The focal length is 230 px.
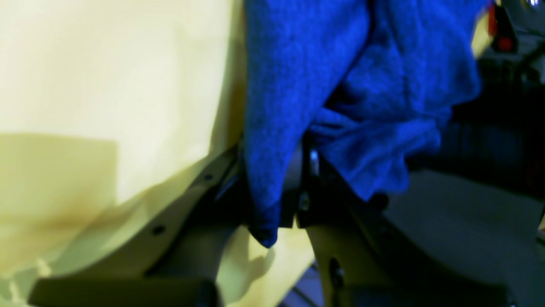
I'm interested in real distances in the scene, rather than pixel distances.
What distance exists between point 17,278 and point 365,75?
16.1 centimetres

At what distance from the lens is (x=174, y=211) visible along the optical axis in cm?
6.7

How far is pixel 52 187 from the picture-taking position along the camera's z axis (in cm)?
7.3

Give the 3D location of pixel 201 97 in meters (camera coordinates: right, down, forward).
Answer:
(-0.031, -0.024, 0.094)

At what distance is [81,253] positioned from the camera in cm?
8.4

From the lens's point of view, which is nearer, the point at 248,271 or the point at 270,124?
the point at 270,124

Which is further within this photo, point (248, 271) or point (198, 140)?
point (248, 271)

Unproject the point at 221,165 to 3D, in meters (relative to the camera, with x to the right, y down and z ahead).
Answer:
(-0.022, 0.004, 0.093)

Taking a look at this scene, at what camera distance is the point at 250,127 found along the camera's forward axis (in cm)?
9.0

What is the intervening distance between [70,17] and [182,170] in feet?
0.195

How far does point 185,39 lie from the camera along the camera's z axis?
84 millimetres

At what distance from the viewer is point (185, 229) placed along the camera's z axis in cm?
6.1

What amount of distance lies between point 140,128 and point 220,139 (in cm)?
3.2

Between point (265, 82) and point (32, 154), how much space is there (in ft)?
0.250

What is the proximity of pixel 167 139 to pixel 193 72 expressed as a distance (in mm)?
28

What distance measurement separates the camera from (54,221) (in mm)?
76

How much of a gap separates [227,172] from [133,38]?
5.5 cm

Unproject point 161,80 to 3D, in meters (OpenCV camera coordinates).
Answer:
(-0.042, -0.027, 0.084)

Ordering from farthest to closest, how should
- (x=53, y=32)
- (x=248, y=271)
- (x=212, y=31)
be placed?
(x=248, y=271) → (x=212, y=31) → (x=53, y=32)

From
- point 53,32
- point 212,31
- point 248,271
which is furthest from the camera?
point 248,271

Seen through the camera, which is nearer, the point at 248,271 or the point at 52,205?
the point at 52,205

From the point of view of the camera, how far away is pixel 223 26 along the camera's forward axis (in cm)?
9.1

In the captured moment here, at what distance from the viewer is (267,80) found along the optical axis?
8.6 centimetres
